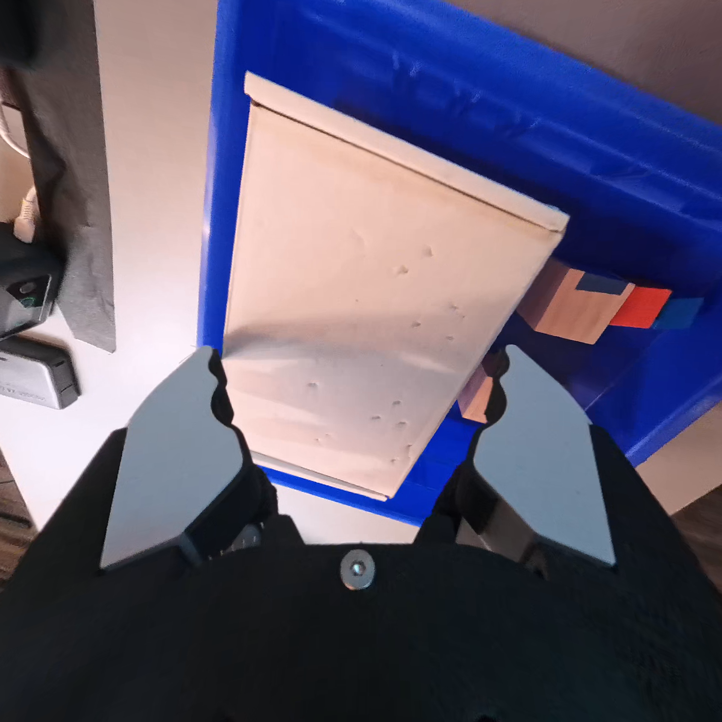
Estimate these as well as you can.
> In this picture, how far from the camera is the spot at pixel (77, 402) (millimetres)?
317 millimetres.
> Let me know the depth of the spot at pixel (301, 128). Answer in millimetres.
87 millimetres.
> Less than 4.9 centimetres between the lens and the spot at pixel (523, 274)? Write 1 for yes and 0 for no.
0
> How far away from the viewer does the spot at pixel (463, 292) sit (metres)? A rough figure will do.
0.11 metres.
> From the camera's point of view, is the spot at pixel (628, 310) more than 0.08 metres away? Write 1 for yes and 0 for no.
1
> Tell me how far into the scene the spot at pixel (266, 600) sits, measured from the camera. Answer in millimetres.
46 millimetres.
